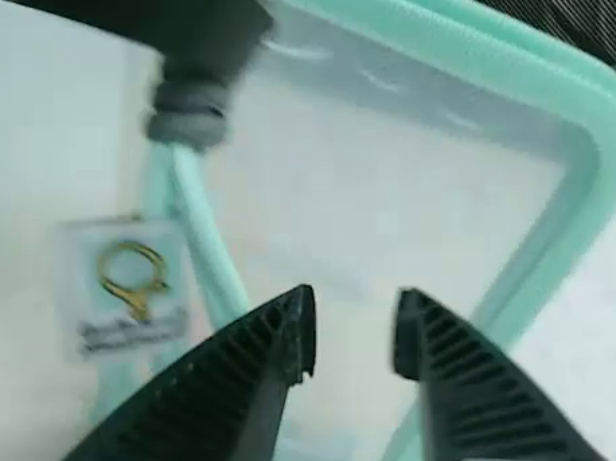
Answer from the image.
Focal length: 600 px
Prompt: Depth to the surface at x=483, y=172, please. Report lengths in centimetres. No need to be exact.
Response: About 44 cm

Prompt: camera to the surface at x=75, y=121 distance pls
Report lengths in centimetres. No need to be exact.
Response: About 46 cm

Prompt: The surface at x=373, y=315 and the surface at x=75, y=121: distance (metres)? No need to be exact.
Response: About 0.27 m

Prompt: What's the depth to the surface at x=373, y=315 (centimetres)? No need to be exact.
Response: About 34 cm

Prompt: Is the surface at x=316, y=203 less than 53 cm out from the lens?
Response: Yes

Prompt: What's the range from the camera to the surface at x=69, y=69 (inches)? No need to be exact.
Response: About 20 in

